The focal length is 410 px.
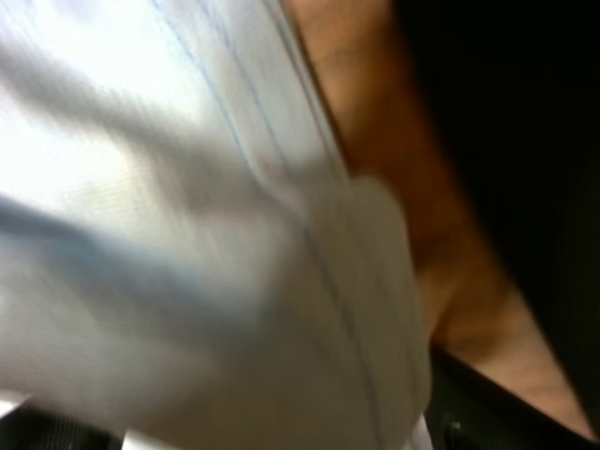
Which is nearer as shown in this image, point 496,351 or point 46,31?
point 46,31

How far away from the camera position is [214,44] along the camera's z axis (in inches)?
2.96

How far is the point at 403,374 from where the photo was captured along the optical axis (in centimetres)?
9.6

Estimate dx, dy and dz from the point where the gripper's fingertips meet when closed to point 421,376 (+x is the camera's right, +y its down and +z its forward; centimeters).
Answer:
(3.4, 0.1, 0.2)

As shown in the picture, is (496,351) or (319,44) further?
(496,351)

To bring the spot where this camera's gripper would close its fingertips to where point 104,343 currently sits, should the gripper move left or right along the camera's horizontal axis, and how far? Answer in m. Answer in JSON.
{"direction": "left", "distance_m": 0.037}

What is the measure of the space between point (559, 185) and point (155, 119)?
77 millimetres

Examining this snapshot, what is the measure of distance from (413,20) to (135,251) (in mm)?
72

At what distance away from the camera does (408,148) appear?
8.0cm

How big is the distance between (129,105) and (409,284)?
7.0 centimetres

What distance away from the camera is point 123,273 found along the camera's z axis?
0.09m

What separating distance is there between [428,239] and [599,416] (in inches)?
2.37

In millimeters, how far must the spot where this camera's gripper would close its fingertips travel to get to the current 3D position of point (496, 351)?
51

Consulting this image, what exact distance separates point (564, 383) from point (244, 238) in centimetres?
8.0

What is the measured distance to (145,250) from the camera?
8.8 centimetres

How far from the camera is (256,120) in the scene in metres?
0.08

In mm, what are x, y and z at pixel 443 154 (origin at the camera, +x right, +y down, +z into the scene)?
(27, -14, 80)

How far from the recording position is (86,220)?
0.286ft

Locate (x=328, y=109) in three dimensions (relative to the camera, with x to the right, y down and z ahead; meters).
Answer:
(0.005, -0.022, 0.079)

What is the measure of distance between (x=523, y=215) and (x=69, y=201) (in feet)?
0.31

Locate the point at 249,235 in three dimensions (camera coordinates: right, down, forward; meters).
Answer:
(-0.011, 0.002, 0.086)

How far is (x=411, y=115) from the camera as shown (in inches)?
3.06

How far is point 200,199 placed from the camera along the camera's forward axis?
84 mm
